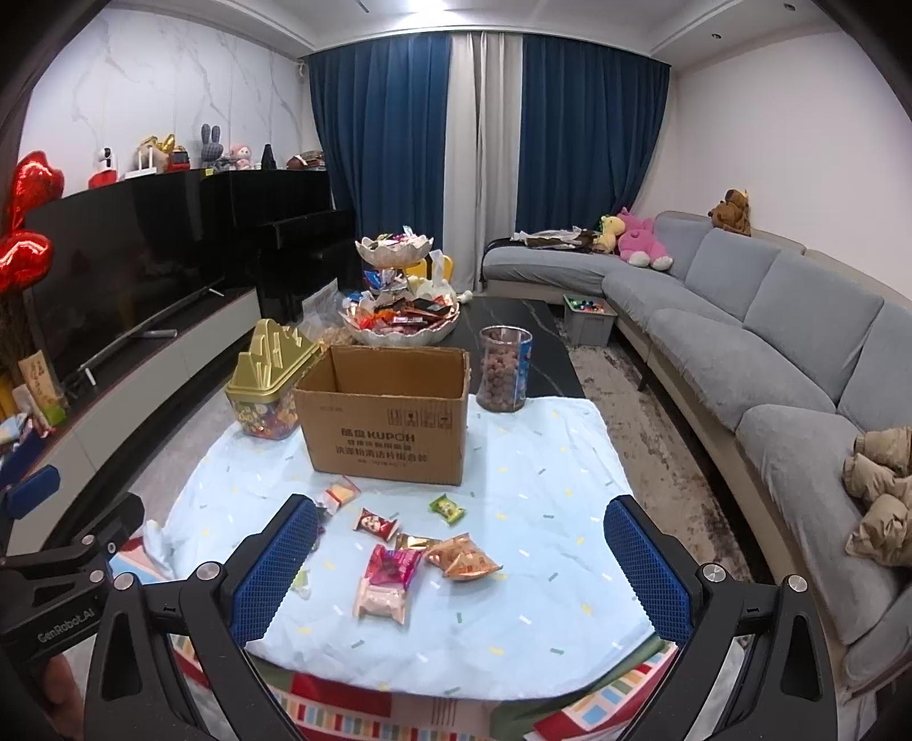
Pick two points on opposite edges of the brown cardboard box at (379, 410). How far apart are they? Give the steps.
Real size: about 20.6 cm
Opposite edges: (375, 478), (384, 347)
Apparent size = sqrt((384 - 375)^2 + (478 - 347)^2) = 131 px
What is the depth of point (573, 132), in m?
2.140
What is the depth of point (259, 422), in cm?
55.7
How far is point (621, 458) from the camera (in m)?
1.118
